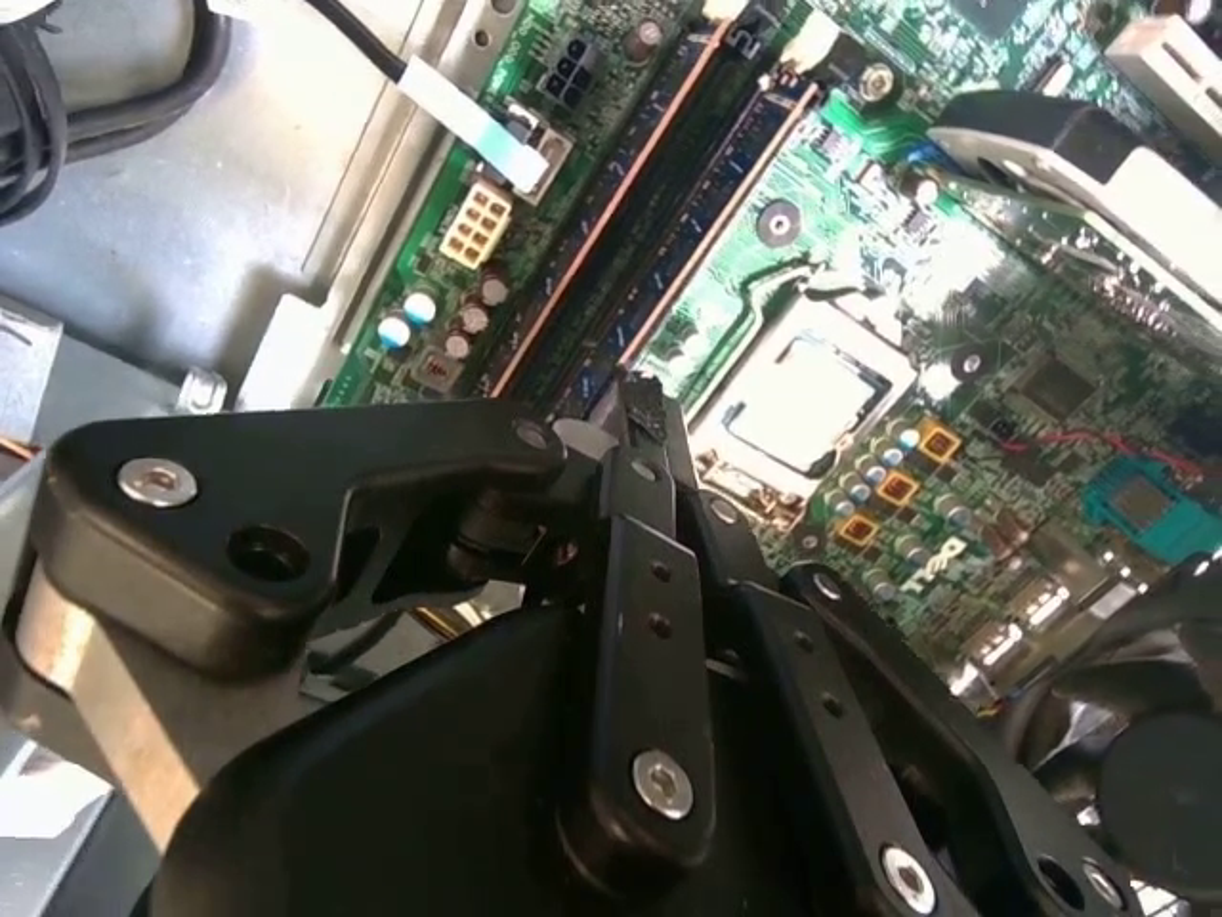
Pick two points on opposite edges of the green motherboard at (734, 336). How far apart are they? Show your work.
Physical size ≈ 20.1 cm
Edge pixels: (359, 336), (1207, 336)
Size in the image = 1207 - 359 = 848 px
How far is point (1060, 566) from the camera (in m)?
0.259
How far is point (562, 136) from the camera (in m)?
0.174
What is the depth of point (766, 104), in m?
0.166
